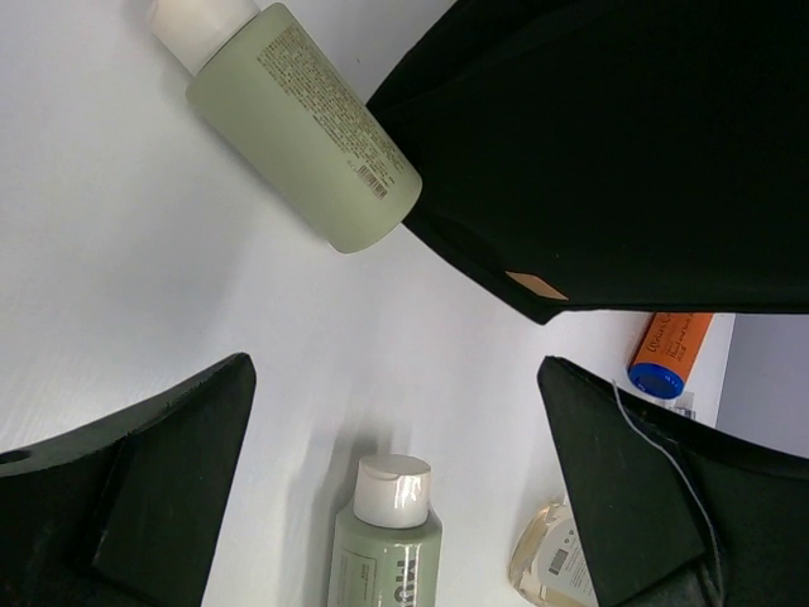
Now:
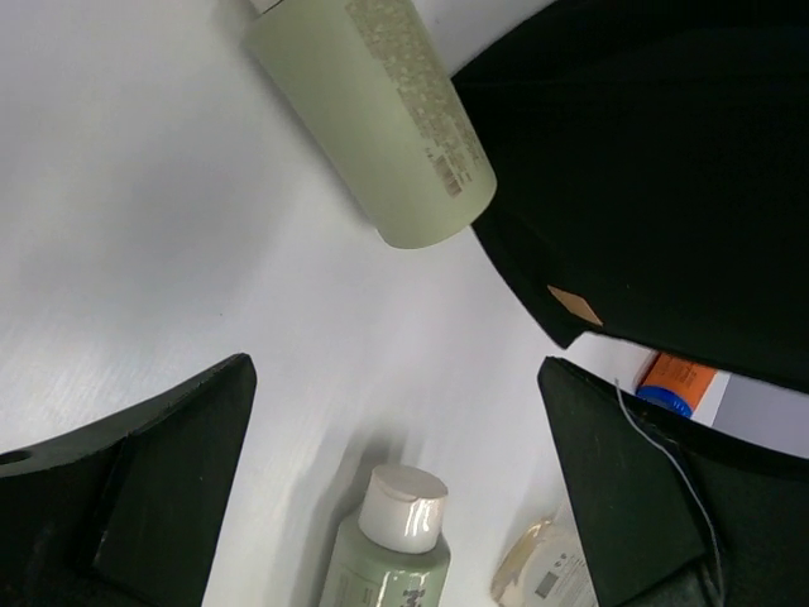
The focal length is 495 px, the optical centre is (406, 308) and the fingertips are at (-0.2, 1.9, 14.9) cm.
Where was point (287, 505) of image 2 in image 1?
[285, 503]
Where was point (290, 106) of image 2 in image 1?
[237, 149]
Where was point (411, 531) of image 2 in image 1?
[400, 507]
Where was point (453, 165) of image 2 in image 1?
[375, 171]
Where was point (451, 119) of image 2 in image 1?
[367, 134]
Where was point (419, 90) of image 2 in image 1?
[332, 114]
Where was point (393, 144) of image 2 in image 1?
[319, 162]
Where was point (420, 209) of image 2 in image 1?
[354, 213]
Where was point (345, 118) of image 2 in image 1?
[275, 147]
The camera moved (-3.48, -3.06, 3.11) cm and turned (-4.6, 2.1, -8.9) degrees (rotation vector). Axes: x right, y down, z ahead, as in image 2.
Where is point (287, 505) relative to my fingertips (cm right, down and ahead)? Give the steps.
Same point in image 1: (285, 503)
Lens distortion: small
Without the rotation = (285, 503) rotated by (4.6, -2.1, 8.9) degrees = (244, 438)
Shift in y = 438 - 505 = -67 px
Pixels from centre = 438 - 308 = 130 px
Depth = (focal length * move down - pixels from centre * move ahead) / shift = (495 * (-3.06) - 130 * 3.11) / (-67) = (-1514.7 - 404.3) / (-67) = -1919 / (-67) = 28.6 cm
Right of the camera: about -6.9 cm
Down from the camera: about 11.5 cm
From the fingertips = (right, down, depth) - fingertips = (-6.9, 11.5, 28.6) - (-0.2, 1.9, 14.9) = (-6.7, 9.6, 13.7) cm
Would closing now pinch that exact spot? no
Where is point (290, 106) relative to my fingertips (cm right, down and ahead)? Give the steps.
Same point in image 1: (237, 149)
Lens distortion: small
Without the rotation = (237, 149) rotated by (4.6, -2.1, 8.9) degrees = (242, 75)
Shift in x = 242 - 290 = -48 px
Pixels from centre = 242 - 406 = -164 px
Depth = (focal length * move right - pixels from centre * move ahead) / shift = (495 * (-3.48) - (-164) * 3.11) / (-48) = (-1722.6 - (-510.04)) / (-48) = -1212.56 / (-48) = 25.3 cm
Right of the camera = (x - centre x) * depth / focal length = (290 - 406) * 25.3 / 495 = -5.9 cm
Down from the camera = (y - centre y) * depth / focal length = (106 - 308) * 25.3 / 495 = -10.3 cm
From the fingertips = (right, down, depth) - fingertips = (-5.9, -10.3, 25.3) - (-0.2, 1.9, 14.9) = (-5.7, -12.2, 10.4) cm
Would closing now pinch that exact spot? no
